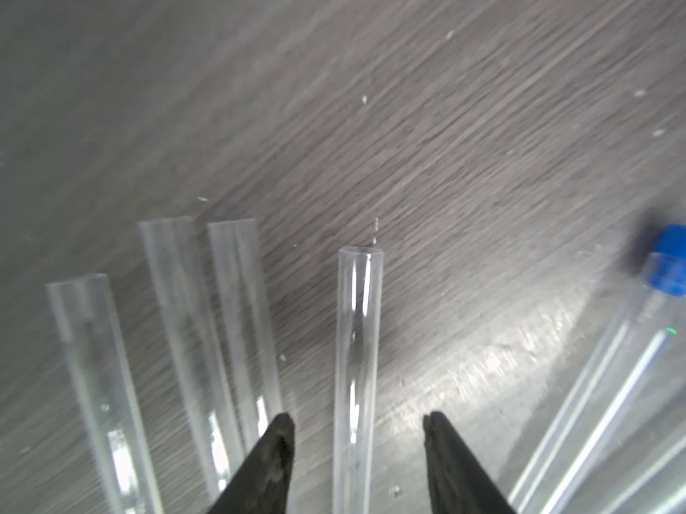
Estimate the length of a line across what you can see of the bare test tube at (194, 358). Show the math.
Actual size ≈ 1.9 cm
Endpoints: (174, 363), (220, 353)
Apparent size = √((220 − 174)² + (363 − 353)²) = 47 px
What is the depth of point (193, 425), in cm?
12.5
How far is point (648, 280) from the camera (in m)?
0.108
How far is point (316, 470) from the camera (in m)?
0.126
